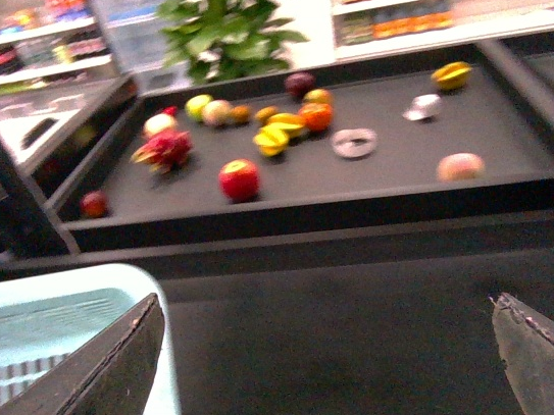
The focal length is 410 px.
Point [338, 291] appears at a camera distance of 69.6 cm.
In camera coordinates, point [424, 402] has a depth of 52.5 cm.
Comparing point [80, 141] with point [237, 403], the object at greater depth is point [80, 141].
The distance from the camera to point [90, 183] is 109.3 cm.
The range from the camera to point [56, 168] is 104.8 cm.
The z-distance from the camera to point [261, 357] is 63.0 cm.
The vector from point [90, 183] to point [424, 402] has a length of 95.2 cm.
